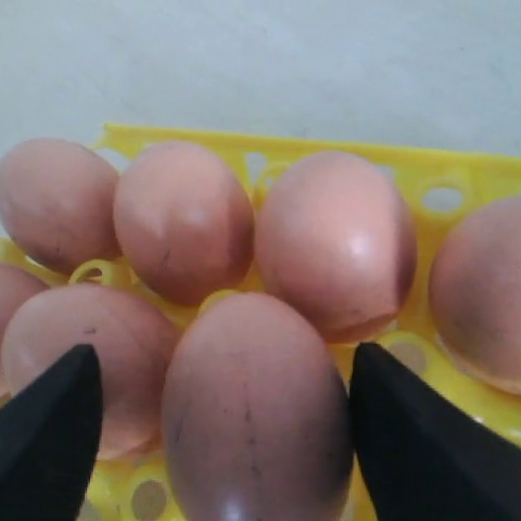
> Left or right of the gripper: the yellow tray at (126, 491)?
left
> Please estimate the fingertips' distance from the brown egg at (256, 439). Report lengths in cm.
2.5 cm
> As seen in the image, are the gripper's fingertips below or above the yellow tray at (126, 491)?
above
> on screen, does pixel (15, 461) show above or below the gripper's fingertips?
below
